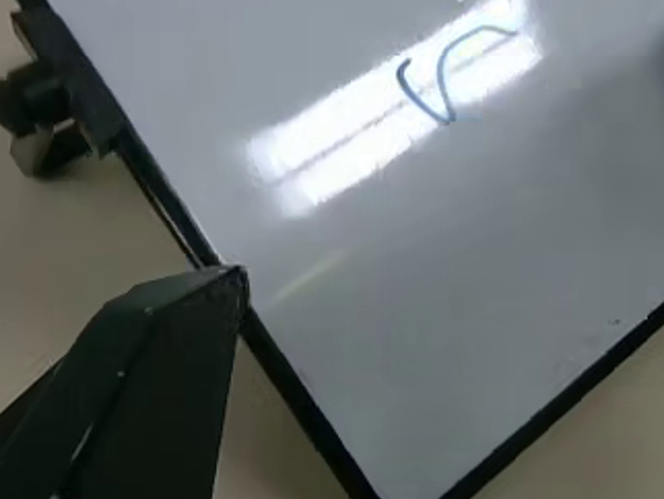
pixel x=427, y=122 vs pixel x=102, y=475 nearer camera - Pixel x=102, y=475
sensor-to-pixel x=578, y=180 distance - 7.7 inches
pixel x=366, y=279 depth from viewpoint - 7.1 inches
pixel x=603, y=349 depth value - 7.4 inches
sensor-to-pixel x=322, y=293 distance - 6.9 inches
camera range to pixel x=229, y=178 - 6.9 inches
